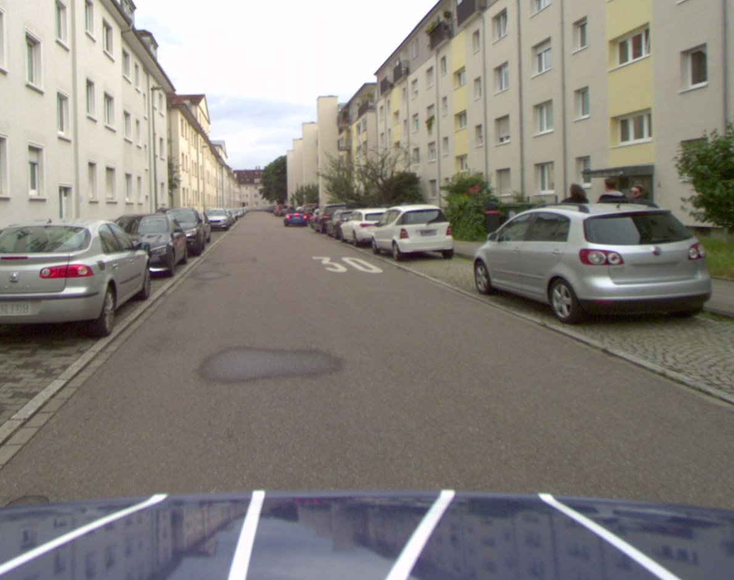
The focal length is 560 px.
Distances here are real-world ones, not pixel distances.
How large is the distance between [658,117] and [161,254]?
1660 cm

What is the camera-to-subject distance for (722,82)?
1718cm

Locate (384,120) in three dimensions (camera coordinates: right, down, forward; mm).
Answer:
(1339, -17008, 55804)

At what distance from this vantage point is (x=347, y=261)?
1746cm

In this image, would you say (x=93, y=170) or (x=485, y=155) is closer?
(x=93, y=170)

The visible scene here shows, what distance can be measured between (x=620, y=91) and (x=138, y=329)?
65.0ft

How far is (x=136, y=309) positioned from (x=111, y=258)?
203cm

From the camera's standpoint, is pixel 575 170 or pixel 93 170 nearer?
pixel 93 170

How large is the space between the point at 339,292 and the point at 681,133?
44.4ft

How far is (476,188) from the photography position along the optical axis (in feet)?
92.8

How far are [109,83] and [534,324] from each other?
19.7 meters

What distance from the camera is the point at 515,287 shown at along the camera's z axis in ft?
30.7

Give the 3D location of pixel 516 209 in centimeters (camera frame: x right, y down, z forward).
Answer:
(551, -319, 2292)

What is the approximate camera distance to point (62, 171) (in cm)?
1602

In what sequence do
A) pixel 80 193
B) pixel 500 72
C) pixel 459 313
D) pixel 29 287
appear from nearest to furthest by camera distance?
pixel 29 287 → pixel 459 313 → pixel 80 193 → pixel 500 72

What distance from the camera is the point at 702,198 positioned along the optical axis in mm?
12890

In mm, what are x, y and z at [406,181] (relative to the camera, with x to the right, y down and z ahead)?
(2561, -8131, 42295)

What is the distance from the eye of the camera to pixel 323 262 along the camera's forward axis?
16.9 metres

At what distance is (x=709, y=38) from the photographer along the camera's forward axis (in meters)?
17.3

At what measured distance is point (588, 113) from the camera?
2402 cm

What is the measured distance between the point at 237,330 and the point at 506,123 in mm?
26377

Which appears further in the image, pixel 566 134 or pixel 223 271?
pixel 566 134

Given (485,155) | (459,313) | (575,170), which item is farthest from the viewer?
(485,155)
